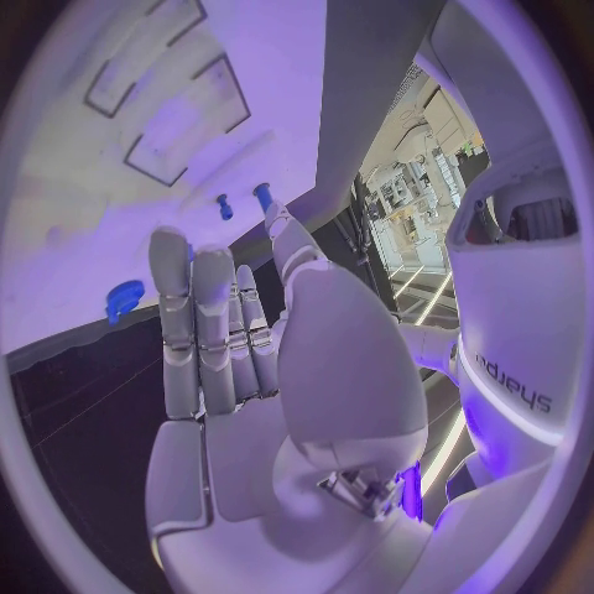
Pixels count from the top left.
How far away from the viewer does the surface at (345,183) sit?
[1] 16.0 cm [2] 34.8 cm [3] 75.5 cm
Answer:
[2] 34.8 cm
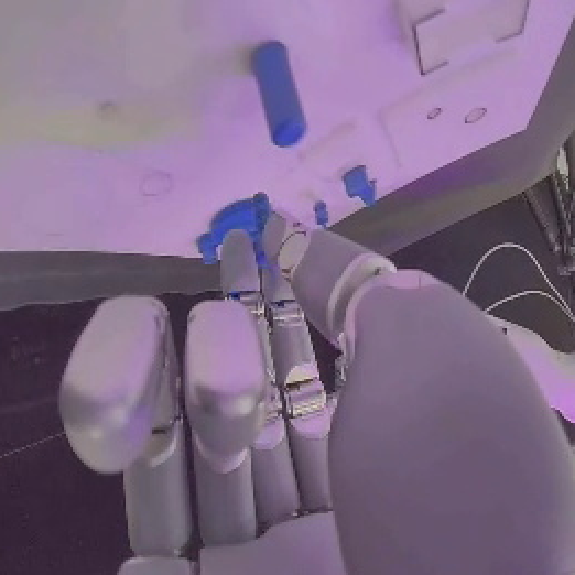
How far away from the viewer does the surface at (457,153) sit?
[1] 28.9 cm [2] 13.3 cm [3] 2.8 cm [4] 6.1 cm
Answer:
[1] 28.9 cm
